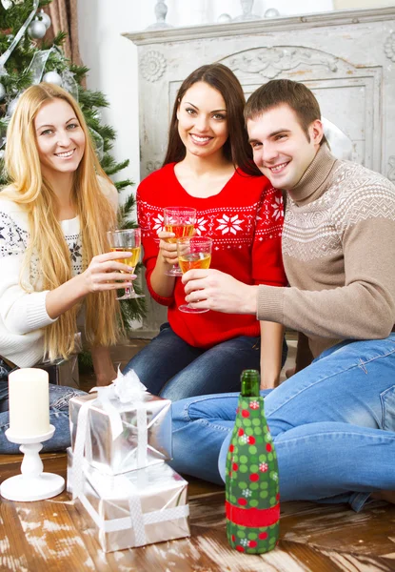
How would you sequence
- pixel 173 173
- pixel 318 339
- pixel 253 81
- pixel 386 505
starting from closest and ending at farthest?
pixel 386 505
pixel 318 339
pixel 173 173
pixel 253 81

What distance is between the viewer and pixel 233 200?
7.48ft

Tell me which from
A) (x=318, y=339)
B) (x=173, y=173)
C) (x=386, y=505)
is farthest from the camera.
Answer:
(x=173, y=173)

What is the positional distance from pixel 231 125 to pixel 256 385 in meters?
1.16

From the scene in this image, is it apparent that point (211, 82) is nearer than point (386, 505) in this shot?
No

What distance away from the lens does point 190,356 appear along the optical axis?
2.37m

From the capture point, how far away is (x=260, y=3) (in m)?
4.29

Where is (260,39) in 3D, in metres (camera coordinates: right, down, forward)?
(0.36, -1.41, 3.93)

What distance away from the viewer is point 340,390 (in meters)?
1.70

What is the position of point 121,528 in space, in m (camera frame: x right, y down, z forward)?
(-0.16, 0.50, 1.41)

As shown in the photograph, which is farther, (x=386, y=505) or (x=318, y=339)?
(x=318, y=339)

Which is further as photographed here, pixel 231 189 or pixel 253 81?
pixel 253 81

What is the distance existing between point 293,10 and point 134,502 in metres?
3.63

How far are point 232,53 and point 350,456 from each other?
118 inches

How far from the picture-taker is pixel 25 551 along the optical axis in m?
1.43

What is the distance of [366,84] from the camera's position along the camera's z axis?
3.82m

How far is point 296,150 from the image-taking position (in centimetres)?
194

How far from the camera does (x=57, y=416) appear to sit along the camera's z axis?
2117mm

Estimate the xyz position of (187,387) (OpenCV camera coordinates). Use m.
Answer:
(-0.03, 0.31, 2.11)

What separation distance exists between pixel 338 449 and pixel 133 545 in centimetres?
49

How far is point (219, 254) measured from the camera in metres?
2.29

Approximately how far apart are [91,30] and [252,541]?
13.5 ft

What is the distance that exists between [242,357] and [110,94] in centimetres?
303
